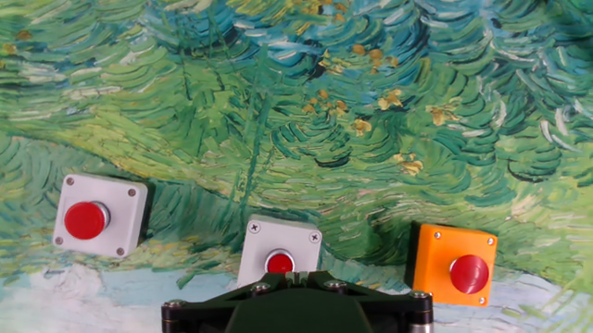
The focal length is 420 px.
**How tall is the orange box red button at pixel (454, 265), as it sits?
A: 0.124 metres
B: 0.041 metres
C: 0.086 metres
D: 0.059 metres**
C

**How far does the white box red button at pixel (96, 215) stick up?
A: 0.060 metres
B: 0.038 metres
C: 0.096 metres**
C

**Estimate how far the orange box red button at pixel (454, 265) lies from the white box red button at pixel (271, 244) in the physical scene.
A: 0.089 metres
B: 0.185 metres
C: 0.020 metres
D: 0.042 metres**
B

